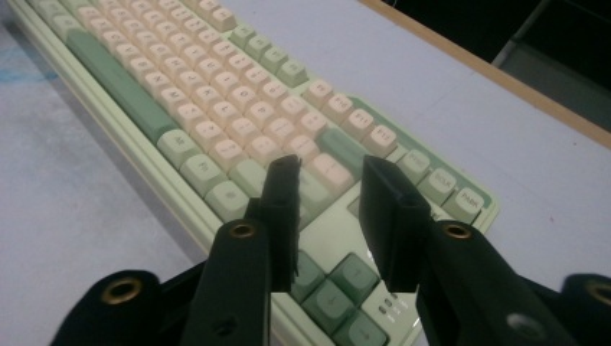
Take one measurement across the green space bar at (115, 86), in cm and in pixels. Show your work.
Real size ≈ 1.7 cm
Edge pixels: (108, 93), (129, 75)
Apparent size = √((129 - 108)² + (93 - 75)²) = 28 px
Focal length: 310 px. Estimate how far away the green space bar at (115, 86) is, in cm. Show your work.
Distance = focal length · real size / apparent size = 310 · 1.7 / 28 = 18.8 cm
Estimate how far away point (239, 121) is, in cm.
19.5
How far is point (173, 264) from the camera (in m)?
0.16
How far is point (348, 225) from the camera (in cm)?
17.1
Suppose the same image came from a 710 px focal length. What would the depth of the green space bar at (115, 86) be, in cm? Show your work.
Distance = focal length · real size / apparent size = 710 · 1.7 / 28 = 43.1 cm
